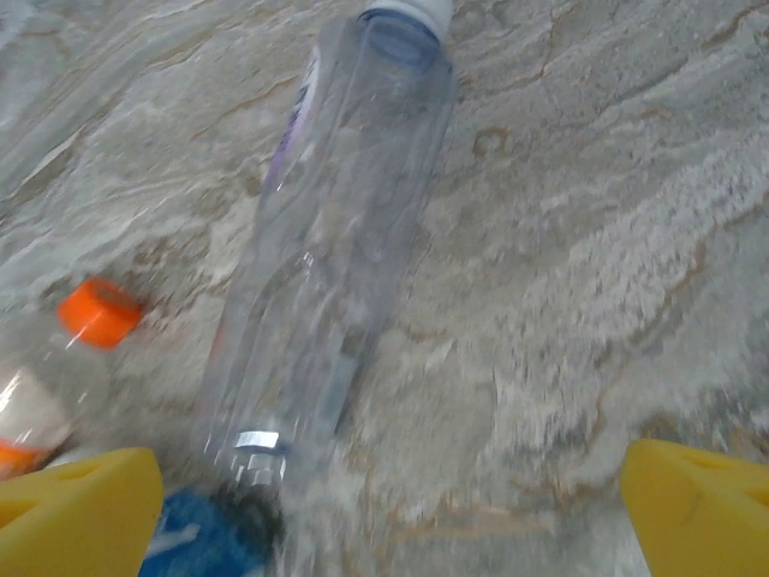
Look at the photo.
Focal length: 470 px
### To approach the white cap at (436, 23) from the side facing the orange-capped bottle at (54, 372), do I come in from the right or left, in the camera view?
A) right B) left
B)

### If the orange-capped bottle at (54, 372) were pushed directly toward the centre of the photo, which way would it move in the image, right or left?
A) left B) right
B)

